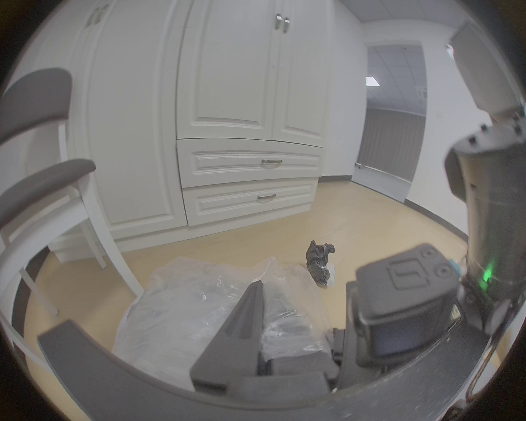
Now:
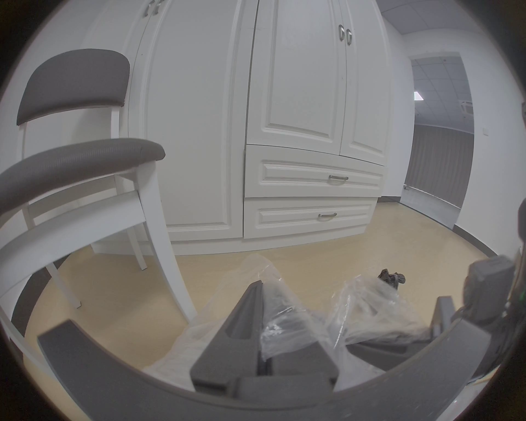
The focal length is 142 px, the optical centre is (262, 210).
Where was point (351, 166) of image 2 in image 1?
[285, 150]
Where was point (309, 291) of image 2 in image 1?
[250, 266]
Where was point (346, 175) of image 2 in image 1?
[280, 158]
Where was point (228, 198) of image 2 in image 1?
[167, 190]
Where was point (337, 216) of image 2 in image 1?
[277, 197]
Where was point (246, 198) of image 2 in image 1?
[184, 188]
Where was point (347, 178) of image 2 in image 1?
[281, 161]
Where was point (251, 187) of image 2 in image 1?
[186, 178]
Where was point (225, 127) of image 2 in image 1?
[157, 125]
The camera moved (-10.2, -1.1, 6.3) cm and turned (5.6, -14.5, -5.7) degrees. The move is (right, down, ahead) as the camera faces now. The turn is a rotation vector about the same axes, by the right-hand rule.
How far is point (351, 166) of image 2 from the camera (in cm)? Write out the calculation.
Same point in image 1: (285, 150)
Lens distortion: too large to triangulate
Depth by eye ≈ 55.6 cm
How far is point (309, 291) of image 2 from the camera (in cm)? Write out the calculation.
Same point in image 1: (250, 266)
Lens distortion: too large to triangulate
Depth by eye ≈ 44.4 cm
